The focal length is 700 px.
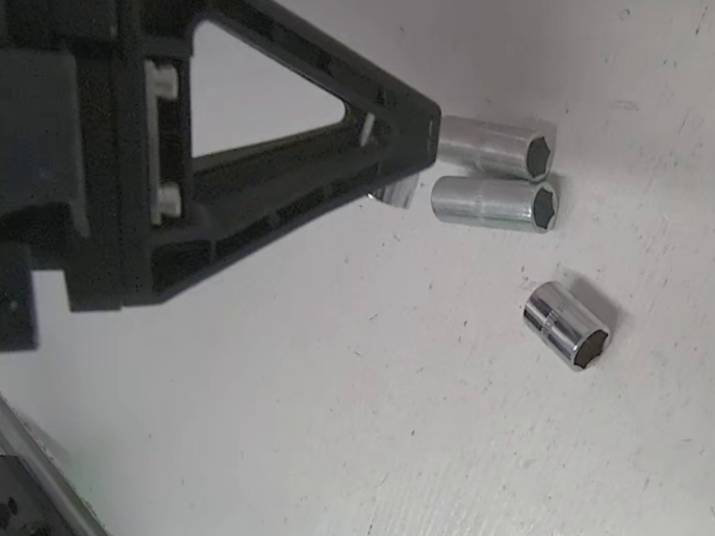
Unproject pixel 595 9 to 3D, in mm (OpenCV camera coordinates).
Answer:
(82, -80, 235)

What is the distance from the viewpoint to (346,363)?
11.19 inches

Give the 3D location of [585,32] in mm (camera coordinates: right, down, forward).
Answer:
(79, -74, 236)

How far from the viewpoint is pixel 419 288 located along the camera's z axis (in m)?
0.264

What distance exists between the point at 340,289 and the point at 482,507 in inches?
4.20

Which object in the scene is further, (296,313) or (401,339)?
(296,313)

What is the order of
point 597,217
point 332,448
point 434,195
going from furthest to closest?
point 332,448, point 434,195, point 597,217

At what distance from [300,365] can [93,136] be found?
0.189 metres

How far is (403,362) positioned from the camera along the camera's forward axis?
263mm

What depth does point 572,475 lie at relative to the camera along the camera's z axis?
0.674 feet

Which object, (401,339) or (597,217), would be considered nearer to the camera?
(597,217)

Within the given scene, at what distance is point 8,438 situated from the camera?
468 millimetres

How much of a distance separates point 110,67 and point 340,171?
0.064 meters

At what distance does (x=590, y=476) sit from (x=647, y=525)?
0.022 meters

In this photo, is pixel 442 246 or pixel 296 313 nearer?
pixel 442 246

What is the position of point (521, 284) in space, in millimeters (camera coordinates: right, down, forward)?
(58, 6, 233)

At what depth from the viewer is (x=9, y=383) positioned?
48.5 centimetres

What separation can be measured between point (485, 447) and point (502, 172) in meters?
0.089

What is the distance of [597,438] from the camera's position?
0.664 feet

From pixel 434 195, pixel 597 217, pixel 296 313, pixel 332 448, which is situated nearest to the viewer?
pixel 597 217

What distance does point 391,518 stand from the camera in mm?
251

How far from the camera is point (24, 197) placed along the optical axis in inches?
4.59

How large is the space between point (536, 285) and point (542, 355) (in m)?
0.022
